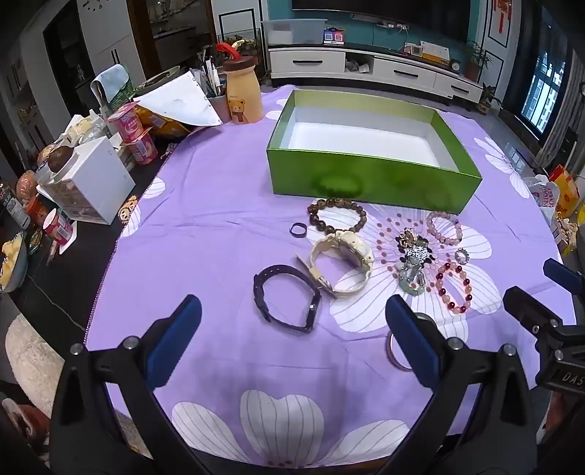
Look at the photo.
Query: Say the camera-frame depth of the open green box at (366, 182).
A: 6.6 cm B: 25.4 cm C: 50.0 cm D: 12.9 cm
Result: B
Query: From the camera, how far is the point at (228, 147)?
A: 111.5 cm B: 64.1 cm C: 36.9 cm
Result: C
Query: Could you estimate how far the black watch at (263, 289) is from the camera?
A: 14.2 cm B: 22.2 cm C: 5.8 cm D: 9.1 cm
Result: B
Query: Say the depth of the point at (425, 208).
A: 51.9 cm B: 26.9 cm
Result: B
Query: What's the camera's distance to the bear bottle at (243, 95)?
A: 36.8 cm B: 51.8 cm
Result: A
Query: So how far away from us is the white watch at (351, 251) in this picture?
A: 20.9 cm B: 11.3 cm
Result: A
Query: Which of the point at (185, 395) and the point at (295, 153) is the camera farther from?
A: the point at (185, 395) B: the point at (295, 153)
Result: B
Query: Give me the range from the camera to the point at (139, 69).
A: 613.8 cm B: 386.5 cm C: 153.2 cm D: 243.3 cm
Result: C
